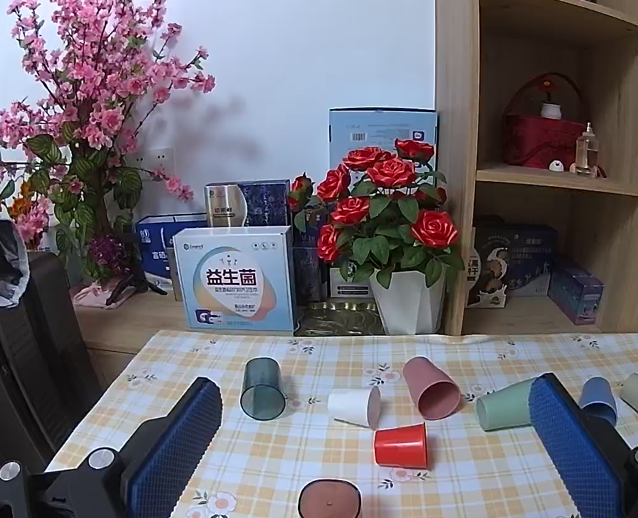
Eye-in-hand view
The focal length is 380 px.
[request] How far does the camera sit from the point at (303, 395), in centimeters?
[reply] Roughly 60.8 centimeters from the viewpoint.
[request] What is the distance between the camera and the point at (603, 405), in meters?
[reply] 0.441 meters.
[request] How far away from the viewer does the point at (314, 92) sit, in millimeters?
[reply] Roughly 959 millimeters.
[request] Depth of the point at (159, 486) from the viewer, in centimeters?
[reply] I'd say 7.5 centimeters.
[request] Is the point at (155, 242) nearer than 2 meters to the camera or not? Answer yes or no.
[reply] yes
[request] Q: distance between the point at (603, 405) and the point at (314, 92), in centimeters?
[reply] My estimate is 96.7 centimeters.
